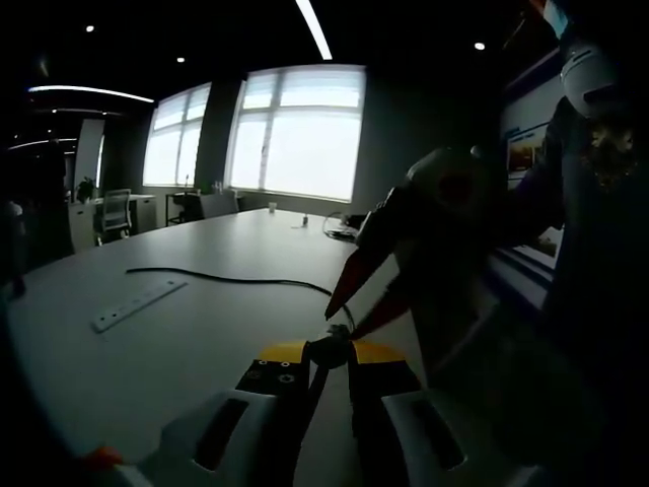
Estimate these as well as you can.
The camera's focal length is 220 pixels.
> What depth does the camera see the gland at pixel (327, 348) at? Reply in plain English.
I'd estimate 0.112m.
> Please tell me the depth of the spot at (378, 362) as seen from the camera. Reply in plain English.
Roughly 0.088m.
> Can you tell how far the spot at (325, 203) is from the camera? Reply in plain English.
Estimated at 2.462m.
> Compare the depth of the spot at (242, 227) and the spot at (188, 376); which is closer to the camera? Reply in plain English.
Closer: the spot at (188, 376)
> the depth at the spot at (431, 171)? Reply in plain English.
About 0.147m from the camera.
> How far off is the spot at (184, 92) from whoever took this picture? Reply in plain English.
Around 2.752m.
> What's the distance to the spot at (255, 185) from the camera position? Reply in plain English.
Maybe 2.747m.
